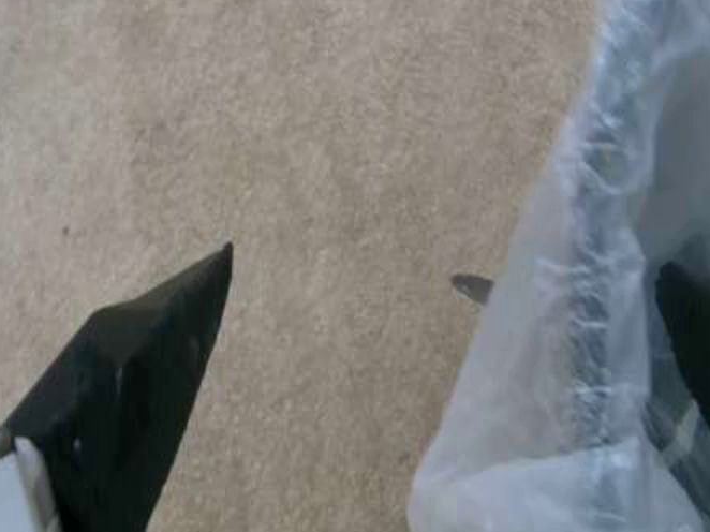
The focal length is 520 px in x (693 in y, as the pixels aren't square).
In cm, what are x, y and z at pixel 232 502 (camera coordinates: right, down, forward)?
(-8.9, 13.1, 39.2)

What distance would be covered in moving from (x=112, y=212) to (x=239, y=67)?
145 mm

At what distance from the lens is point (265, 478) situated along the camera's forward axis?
38.5 centimetres

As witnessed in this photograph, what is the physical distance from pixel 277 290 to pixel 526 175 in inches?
7.56

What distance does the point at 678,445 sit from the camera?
0.892 feet

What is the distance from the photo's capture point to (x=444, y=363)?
0.35 meters

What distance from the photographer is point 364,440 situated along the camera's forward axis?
36.3 cm

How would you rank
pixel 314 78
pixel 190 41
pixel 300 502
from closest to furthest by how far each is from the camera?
pixel 300 502
pixel 314 78
pixel 190 41

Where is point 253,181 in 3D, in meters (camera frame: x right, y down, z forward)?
(-0.078, -0.049, 0.421)

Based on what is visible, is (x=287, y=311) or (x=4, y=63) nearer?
(x=287, y=311)

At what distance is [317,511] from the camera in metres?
0.37

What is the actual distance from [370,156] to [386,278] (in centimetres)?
7.1

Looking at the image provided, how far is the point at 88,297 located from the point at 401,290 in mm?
274

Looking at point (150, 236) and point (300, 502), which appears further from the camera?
point (150, 236)

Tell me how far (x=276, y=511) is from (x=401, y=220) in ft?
0.59

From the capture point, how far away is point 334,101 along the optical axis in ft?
1.33

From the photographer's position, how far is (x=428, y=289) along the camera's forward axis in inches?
14.28

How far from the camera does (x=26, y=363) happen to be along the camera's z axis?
0.48 meters

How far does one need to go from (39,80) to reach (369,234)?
347 mm

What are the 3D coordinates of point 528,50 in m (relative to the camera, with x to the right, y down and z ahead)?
(0.123, -0.114, 0.361)

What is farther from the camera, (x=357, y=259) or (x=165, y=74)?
(x=165, y=74)

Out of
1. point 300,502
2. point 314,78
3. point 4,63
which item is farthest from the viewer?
point 4,63

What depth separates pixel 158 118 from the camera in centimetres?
45.9
